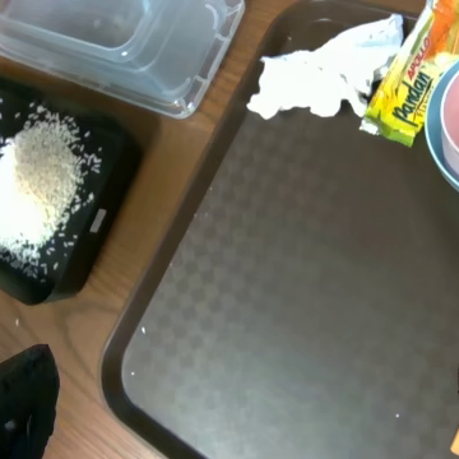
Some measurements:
**Question:** I need the offset from my fingertips to the white tissue along my own left/right, up/down and forward/back axes. Answer in cm.
**Answer:** 5.6 to the right / 4.3 up / 28.6 forward

**Question:** Sideways adjustment for the black tray @ (334, 274)? Answer in cm.
**Answer:** 6.3 to the right

**Question:** Depth estimate for the black tray @ (334, 274), please. Answer in cm.
**Answer:** 32.7

